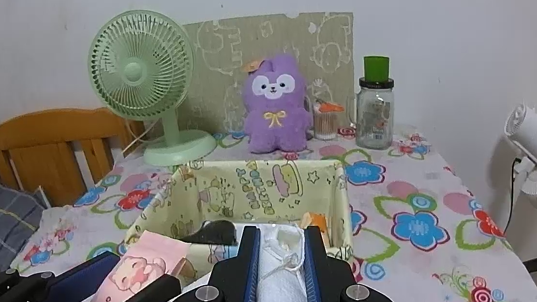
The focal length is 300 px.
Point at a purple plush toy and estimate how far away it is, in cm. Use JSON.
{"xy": [278, 120], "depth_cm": 58.8}
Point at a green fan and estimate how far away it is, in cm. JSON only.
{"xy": [141, 54], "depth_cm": 46.1}
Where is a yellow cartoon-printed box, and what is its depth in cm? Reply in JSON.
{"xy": [246, 192], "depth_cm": 35.9}
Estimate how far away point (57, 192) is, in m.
0.846
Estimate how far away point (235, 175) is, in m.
0.353
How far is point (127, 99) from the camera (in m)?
0.492
